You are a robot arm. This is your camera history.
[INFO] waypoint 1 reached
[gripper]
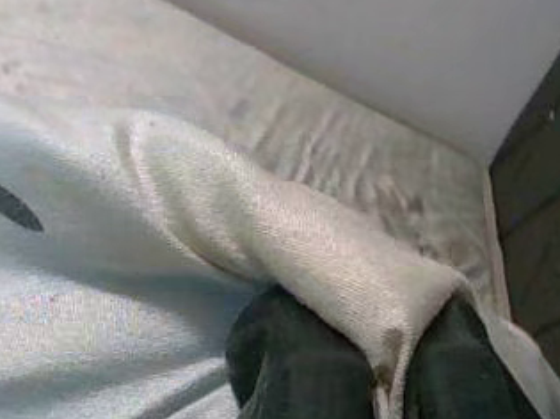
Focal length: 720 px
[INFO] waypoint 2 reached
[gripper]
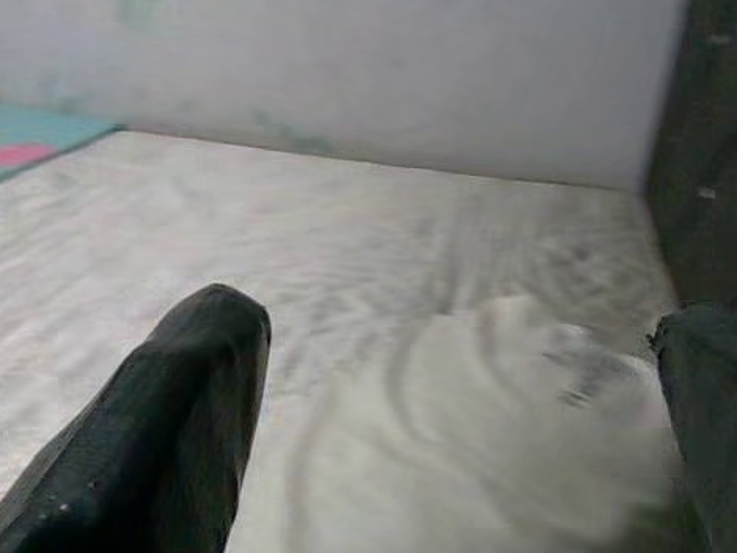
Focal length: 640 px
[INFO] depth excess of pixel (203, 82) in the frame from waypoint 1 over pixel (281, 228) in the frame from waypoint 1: 92.0 cm
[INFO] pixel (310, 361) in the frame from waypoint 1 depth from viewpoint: 7.2 cm
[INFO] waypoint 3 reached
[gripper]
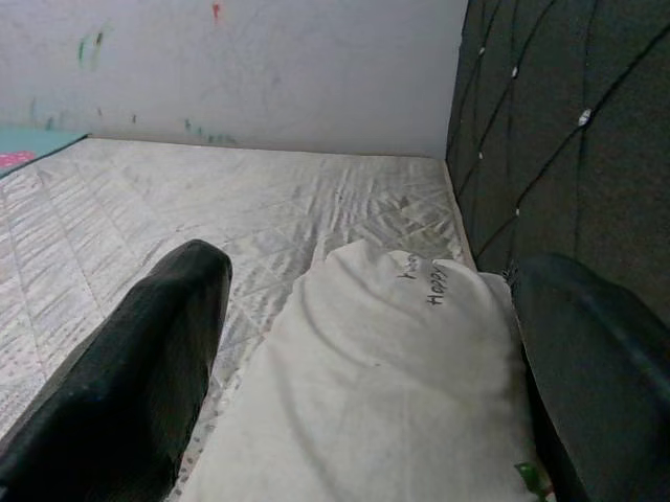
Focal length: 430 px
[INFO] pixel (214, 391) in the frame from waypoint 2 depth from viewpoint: 7.5 cm
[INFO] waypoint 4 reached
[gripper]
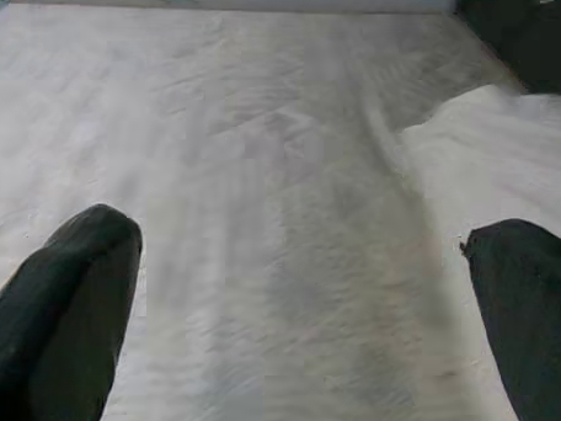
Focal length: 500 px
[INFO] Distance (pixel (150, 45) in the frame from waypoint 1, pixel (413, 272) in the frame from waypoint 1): 100.7 cm
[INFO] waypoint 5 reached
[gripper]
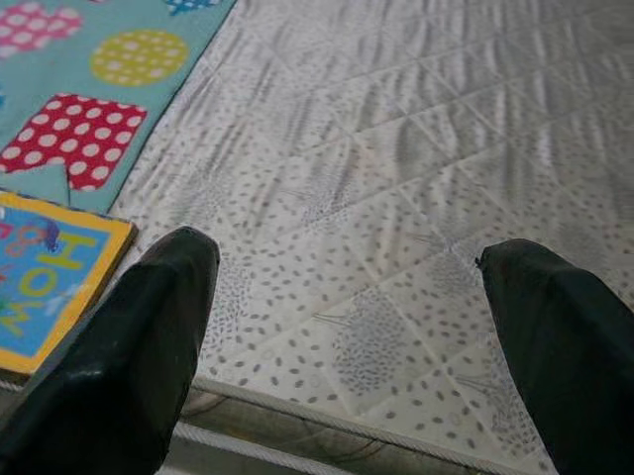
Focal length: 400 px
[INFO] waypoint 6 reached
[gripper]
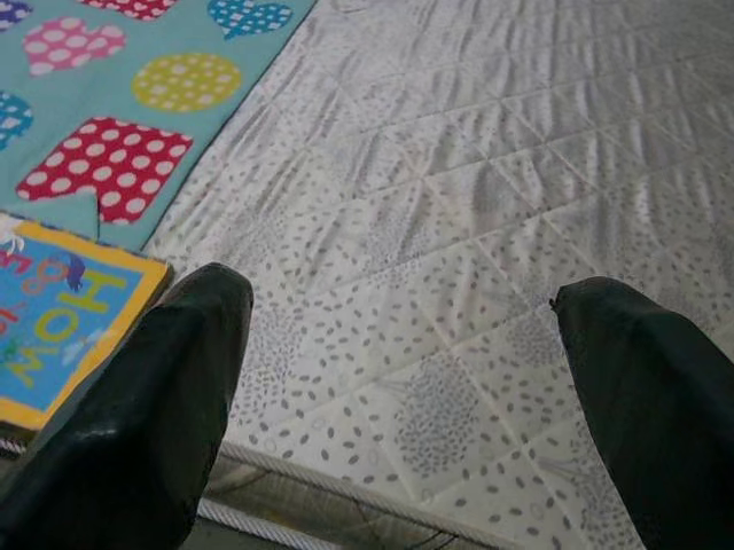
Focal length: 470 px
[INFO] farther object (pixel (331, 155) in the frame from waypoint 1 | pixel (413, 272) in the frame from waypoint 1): pixel (331, 155) in the frame from waypoint 1
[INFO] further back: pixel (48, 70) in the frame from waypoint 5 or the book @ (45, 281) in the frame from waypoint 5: pixel (48, 70) in the frame from waypoint 5
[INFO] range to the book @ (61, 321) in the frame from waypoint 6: 38.9 cm
